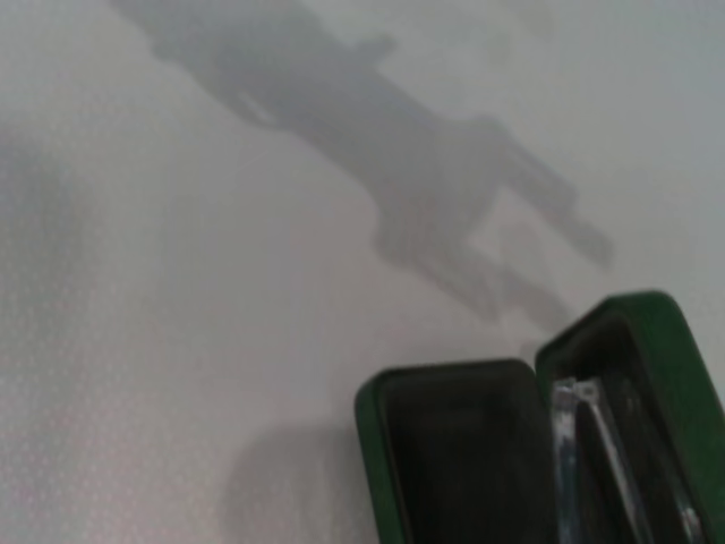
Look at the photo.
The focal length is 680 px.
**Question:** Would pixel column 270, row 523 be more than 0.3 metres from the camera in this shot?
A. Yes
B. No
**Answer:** B

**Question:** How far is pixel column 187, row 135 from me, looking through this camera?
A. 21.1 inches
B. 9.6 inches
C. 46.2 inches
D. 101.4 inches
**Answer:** B

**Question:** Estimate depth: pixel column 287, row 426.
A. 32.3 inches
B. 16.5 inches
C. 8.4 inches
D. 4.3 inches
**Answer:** C

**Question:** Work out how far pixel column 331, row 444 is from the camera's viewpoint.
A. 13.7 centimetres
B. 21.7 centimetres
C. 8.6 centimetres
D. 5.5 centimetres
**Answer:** B

